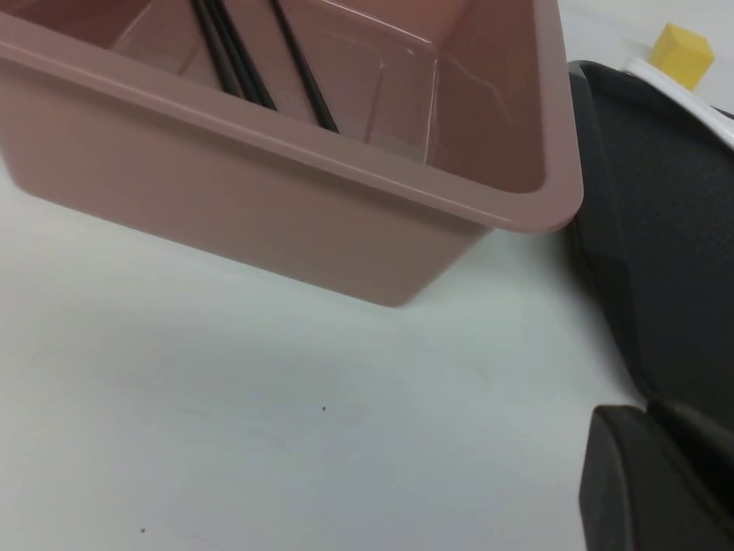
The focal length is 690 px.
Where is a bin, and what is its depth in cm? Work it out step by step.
Pixel: (265, 192)
Edge pixels: (0, 153), (577, 153)
Apparent size = 577 − 0 = 577 px
Real size ≈ 19.8 cm
Depth = focal length × real size / apparent size = 690 × 19.8 / 577 = 23.7 cm
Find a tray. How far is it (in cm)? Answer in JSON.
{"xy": [723, 291], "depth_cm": 36.9}
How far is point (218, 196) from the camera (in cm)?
23.4
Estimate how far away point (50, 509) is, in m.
0.192
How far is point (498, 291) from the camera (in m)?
0.317
